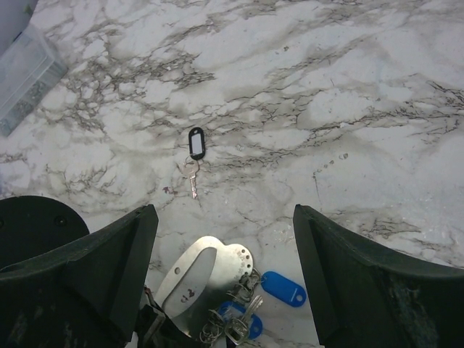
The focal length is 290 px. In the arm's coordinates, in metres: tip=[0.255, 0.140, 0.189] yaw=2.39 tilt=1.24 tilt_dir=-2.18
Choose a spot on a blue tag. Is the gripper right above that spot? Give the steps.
Blue tag: pixel (284, 287)
Going straight down, the gripper lands at: (292, 244)
Offset right in the picture ≈ -0.012 m
Offset up in the picture ≈ -0.043 m
Picture right, in the arm's axes = (cos(yaw), sin(yaw)) = (cos(2.39), sin(2.39)) = (-0.731, 0.683)
Picture up, in the arm's axes = (-sin(yaw), cos(yaw)) = (-0.683, -0.731)
Move = offset right × picture right + offset up × picture up = -0.012 × (-0.731, 0.683) + (-0.043) × (-0.683, -0.731) = (0.038, 0.023) m
Target = tip + move = (0.255, 0.140) + (0.038, 0.023) = (0.293, 0.163) m
Distance to move = √(0.038² + 0.023²) = 0.044 m
Lined up (within 0.02 m)? 0.044 ≥ 0.02, so no
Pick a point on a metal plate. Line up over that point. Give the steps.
Metal plate: pixel (210, 264)
Going straight down, the gripper lands at: (292, 244)
Offset right in the picture ≈ -0.097 m
Offset up in the picture ≈ -0.018 m
Picture right, in the arm's axes = (cos(yaw), sin(yaw)) = (cos(2.39), sin(2.39)) = (-0.731, 0.683)
Picture up, in the arm's axes = (-sin(yaw), cos(yaw)) = (-0.683, -0.731)
Move = offset right × picture right + offset up × picture up = -0.097 × (-0.731, 0.683) + (-0.018) × (-0.683, -0.731) = (0.083, -0.053) m
Target = tip + move = (0.255, 0.140) + (0.083, -0.053) = (0.338, 0.087) m
Distance to move = √(0.083² + (-0.053)²) = 0.098 m
Lined up already (within 0.02 m)? 0.098 ≥ 0.02, so no
